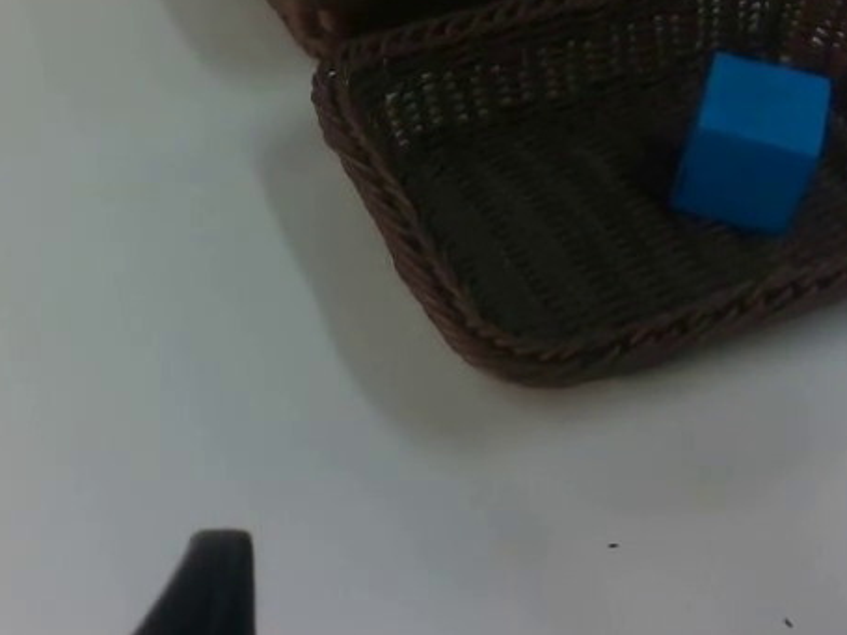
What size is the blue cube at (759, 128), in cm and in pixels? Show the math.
Real size ≈ 6.8 cm
Endpoints: (731, 223), (777, 68)
Size in the image = sqrt((777 - 731)^2 + (223 - 68)^2) = 162 px
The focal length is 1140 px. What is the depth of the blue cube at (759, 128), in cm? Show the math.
Distance = focal length * real size / size in the image = 1140 * 6.8 / 162 = 47.9 cm
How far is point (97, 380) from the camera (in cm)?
46.9
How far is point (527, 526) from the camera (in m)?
0.429
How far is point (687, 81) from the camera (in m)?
0.560
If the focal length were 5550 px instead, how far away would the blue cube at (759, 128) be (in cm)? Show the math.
Distance = focal length * real size / size in the image = 5550 * 6.8 / 162 = 233.0 cm
